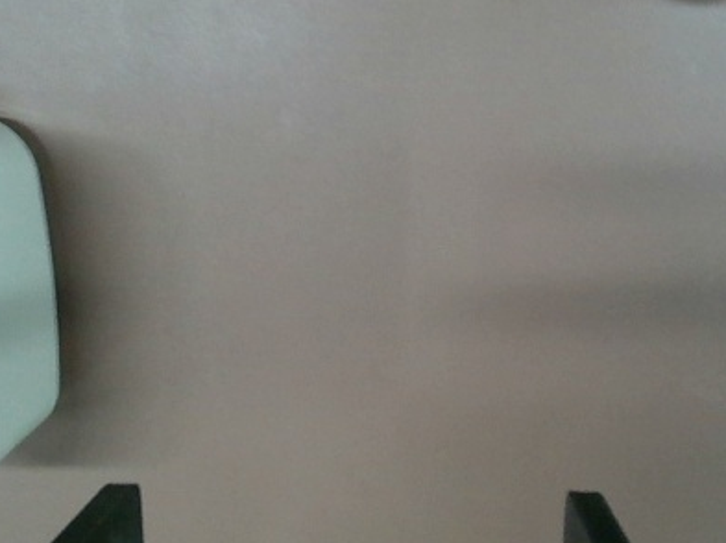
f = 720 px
Relative to the camera, the point at <39, 422> sits at a depth of 0.568 m.
Relative to the camera, the point at <599, 523> sits at a depth of 0.131 m.
From the viewpoint of this photo, the point at <444, 333> is 0.561 m away.
